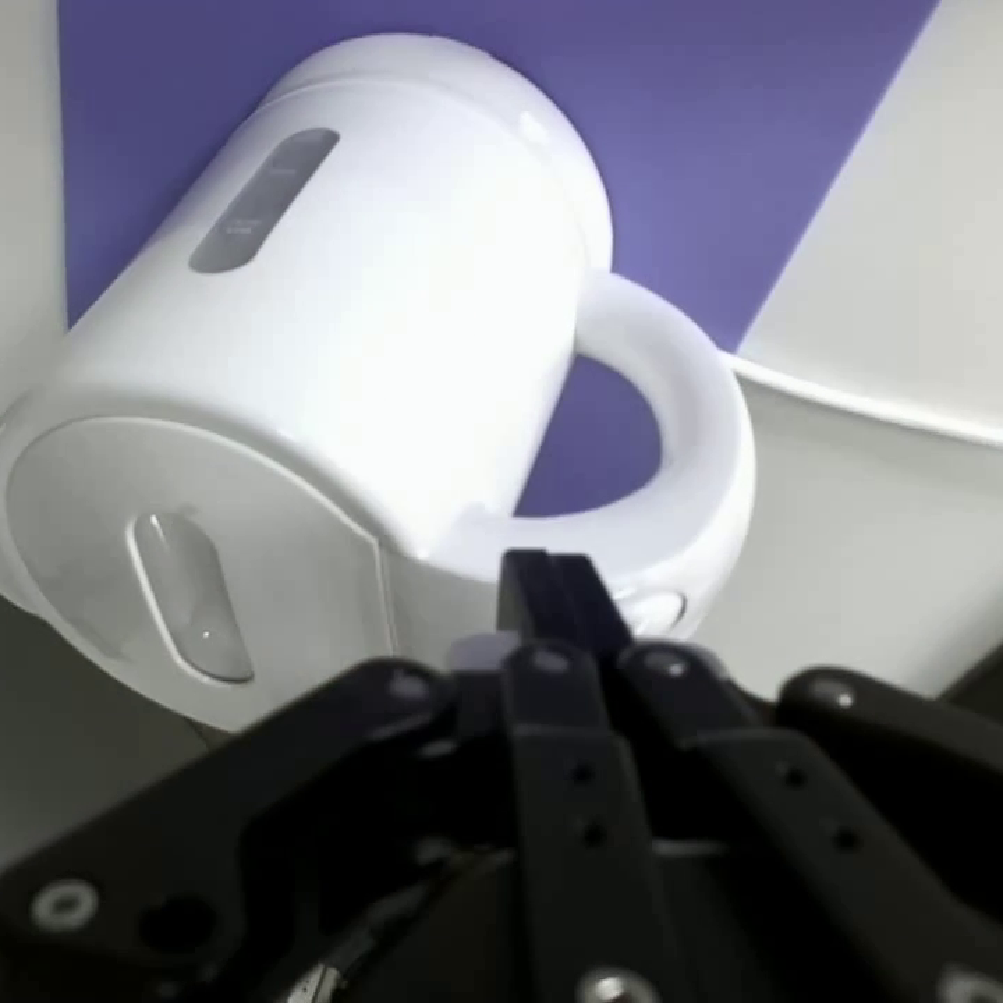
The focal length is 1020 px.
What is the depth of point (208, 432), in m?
0.207
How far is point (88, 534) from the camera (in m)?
0.238
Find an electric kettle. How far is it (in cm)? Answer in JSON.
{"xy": [362, 336], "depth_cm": 22.4}
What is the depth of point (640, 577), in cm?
20.8
